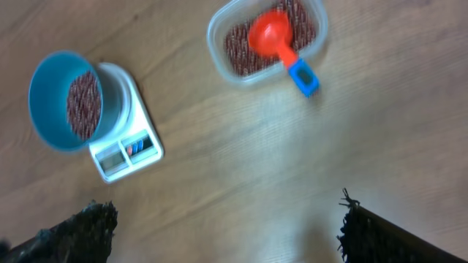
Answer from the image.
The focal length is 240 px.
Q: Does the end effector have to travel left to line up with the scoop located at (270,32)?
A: No
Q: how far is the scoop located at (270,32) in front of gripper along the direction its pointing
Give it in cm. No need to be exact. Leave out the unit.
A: 29
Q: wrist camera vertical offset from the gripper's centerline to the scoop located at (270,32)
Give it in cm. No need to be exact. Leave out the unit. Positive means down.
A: -6
